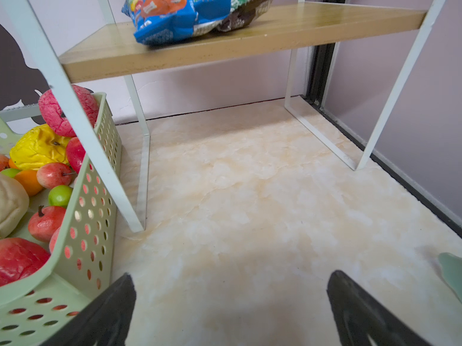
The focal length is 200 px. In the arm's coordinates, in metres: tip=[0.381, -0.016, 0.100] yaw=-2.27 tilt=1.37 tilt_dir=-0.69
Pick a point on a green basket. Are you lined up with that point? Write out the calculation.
Green basket: pixel (12, 317)
Where the gripper would land if lowered vertically: (238, 339)
Offset right in the image ≈ -0.139 m
Offset up in the image ≈ 0.003 m
Image right, in the arm's axes = (cos(yaw), sin(yaw)) = (cos(-2.27), sin(-2.27)) = (-0.644, -0.765)
Image up, in the arm's axes = (-sin(yaw), cos(yaw)) = (0.765, -0.644)
Move = offset right * image right + offset up * image up = -0.139 * (-0.644, -0.765) + 0.003 * (0.765, -0.644) = (0.092, 0.104) m
Goal = tip + move = (0.381, -0.016) + (0.092, 0.104) = (0.473, 0.088) m
Length of the move = sqrt(0.092^2 + 0.104^2) = 0.139 m
Lined up (within 0.02 m)? 0.139 >= 0.02, so no
